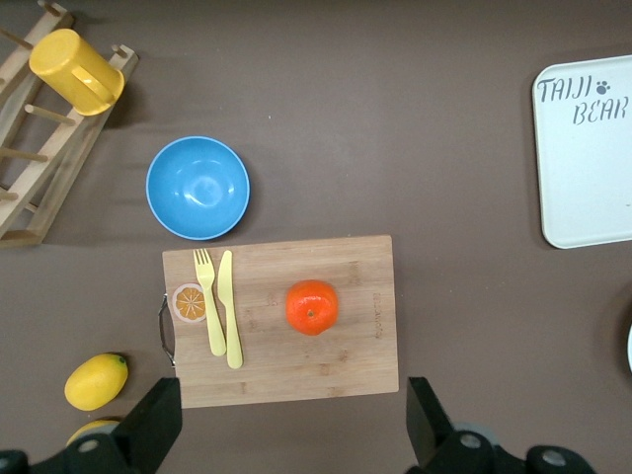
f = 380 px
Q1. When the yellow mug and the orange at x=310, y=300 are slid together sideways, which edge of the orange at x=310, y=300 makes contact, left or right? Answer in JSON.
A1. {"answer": "left"}

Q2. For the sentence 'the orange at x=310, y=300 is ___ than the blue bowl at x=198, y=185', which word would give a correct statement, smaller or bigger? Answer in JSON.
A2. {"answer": "smaller"}

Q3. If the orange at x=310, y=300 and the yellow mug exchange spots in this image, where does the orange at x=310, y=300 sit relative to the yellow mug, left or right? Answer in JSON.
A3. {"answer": "left"}

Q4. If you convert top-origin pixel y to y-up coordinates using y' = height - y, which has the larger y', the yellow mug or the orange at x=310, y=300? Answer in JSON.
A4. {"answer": "the yellow mug"}

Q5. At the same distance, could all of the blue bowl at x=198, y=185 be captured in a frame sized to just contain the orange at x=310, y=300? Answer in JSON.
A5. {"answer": "no"}

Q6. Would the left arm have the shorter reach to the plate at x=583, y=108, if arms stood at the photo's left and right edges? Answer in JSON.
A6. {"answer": "no"}

